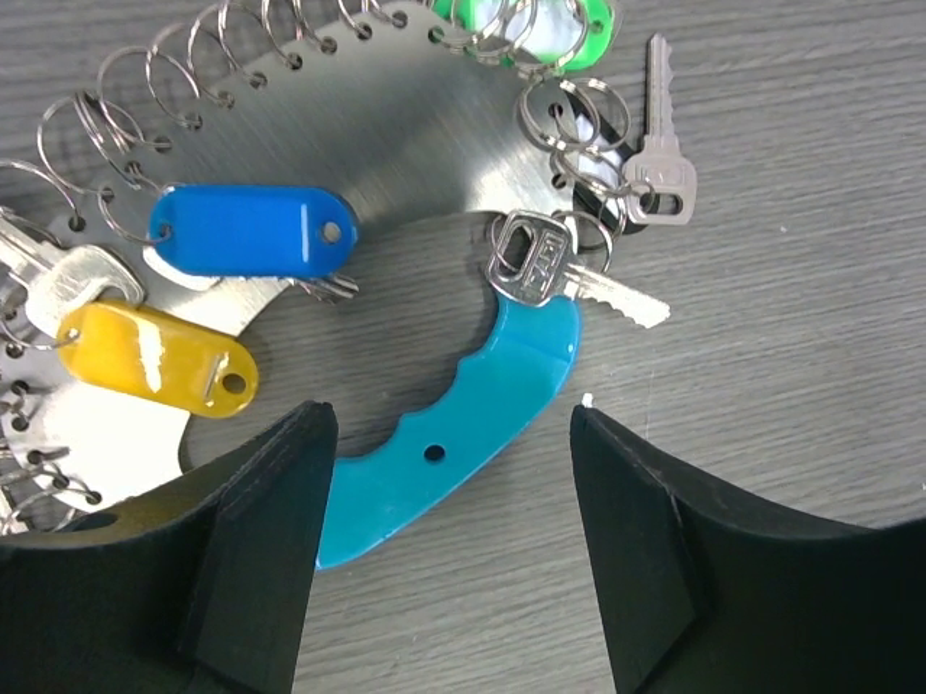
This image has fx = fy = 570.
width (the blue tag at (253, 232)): 0.9 in
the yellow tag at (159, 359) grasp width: 0.9 in
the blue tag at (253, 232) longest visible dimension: 1.9 in
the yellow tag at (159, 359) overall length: 2.0 in
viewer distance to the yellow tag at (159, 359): 5.5 in
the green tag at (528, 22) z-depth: 6.0 in
